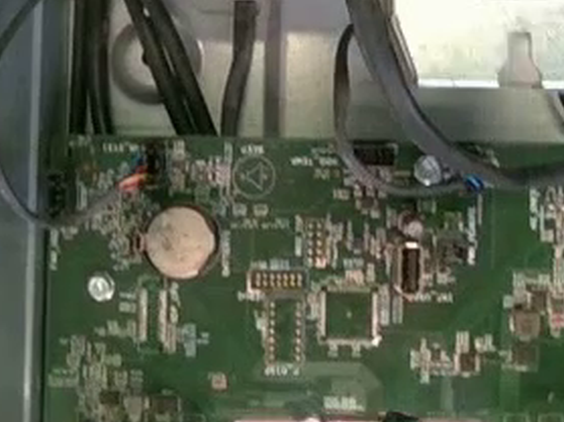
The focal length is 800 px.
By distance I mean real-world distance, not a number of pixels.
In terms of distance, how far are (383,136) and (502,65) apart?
0.09 m

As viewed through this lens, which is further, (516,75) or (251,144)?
(251,144)

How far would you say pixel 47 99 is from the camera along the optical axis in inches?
9.43

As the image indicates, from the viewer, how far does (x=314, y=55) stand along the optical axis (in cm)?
24.6

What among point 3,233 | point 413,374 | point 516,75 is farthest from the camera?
point 413,374

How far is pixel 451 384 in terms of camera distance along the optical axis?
23.7 centimetres

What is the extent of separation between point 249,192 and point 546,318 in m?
0.09

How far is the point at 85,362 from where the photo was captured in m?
0.24

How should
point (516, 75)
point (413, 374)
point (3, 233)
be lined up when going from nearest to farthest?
point (516, 75) < point (3, 233) < point (413, 374)

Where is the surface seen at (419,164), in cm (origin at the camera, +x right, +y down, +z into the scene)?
(4.0, -1.4, 23.2)

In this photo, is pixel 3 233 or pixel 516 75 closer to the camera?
pixel 516 75

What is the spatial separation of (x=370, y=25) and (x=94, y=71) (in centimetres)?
12.0

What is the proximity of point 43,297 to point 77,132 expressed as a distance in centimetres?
5.1

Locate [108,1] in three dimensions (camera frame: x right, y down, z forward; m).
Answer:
(-0.055, -0.067, 0.252)

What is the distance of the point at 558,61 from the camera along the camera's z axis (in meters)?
0.15

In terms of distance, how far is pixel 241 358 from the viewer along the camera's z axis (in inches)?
9.45

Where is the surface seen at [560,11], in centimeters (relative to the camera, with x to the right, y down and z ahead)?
(5.3, -3.8, 14.8)

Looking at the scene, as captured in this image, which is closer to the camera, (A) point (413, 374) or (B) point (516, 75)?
(B) point (516, 75)

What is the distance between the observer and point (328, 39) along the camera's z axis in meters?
0.24

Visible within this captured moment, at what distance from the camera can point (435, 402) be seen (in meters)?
0.24

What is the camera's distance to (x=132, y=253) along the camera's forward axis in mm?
238

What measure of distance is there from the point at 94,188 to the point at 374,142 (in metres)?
0.08

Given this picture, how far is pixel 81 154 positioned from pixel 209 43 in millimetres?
53
